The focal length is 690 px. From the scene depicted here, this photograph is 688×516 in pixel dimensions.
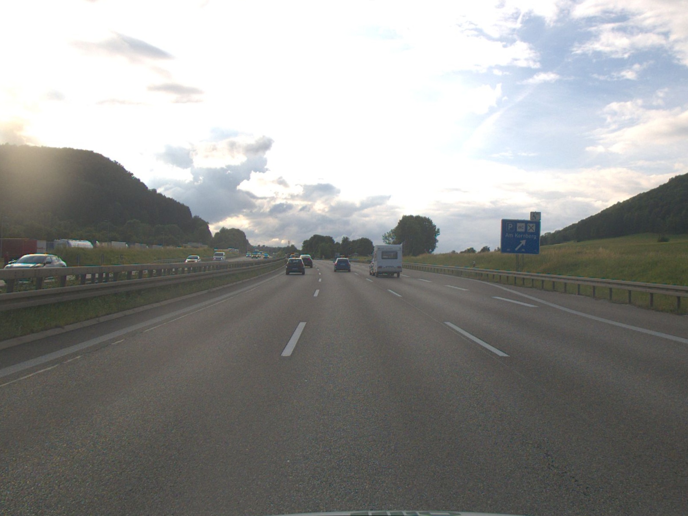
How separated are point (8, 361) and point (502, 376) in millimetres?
7278

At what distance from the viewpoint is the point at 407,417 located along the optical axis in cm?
676

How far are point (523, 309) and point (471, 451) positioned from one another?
16.2 meters

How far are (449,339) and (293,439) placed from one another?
7700mm

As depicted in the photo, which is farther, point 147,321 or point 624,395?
point 147,321

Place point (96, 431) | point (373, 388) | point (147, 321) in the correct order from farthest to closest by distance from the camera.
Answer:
point (147, 321), point (373, 388), point (96, 431)

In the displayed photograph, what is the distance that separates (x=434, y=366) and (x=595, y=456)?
4675mm

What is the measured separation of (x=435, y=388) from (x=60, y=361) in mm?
5813

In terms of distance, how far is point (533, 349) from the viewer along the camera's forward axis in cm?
1185

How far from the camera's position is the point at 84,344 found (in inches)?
500

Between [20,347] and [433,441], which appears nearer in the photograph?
[433,441]

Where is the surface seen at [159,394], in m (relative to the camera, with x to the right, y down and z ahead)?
(-2.08, 1.47, 7.92)

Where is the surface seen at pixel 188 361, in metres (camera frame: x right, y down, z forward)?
(-2.32, 1.48, 10.49)

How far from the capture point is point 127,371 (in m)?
9.59

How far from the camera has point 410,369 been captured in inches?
380

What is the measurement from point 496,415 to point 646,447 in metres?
1.64

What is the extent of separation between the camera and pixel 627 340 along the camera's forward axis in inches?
513

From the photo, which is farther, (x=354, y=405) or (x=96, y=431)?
(x=354, y=405)

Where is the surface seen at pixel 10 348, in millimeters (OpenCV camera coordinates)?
(-5605, 1452, 11890)

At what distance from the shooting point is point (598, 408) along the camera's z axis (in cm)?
709

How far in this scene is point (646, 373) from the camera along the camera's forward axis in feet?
30.2

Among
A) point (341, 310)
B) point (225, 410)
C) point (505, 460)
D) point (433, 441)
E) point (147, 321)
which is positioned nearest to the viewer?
point (505, 460)

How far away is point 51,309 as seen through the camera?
49.7ft
